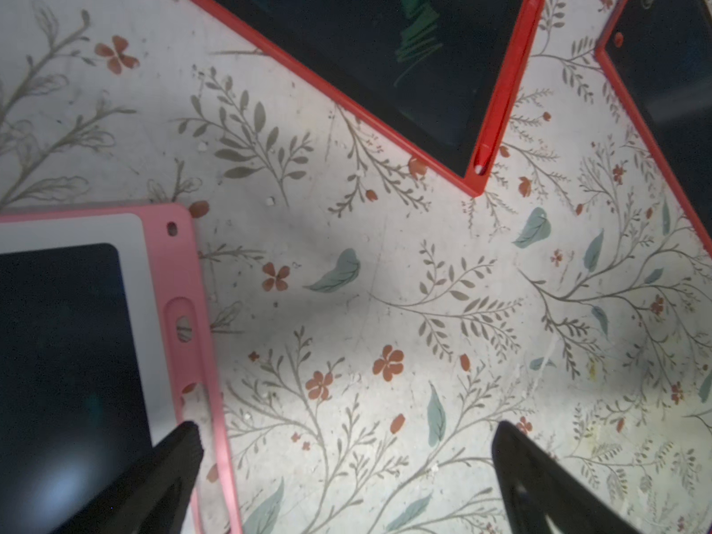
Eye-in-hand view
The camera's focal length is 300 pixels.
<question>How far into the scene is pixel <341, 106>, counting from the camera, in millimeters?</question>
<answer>135 mm.</answer>
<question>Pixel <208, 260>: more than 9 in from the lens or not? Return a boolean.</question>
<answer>False</answer>
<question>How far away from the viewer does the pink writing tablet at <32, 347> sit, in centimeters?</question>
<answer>9.1 cm.</answer>
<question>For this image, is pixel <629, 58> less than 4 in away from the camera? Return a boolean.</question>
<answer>False</answer>
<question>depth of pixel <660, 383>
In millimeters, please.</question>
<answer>247 mm.</answer>
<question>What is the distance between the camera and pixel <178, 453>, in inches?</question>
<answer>3.2 in.</answer>
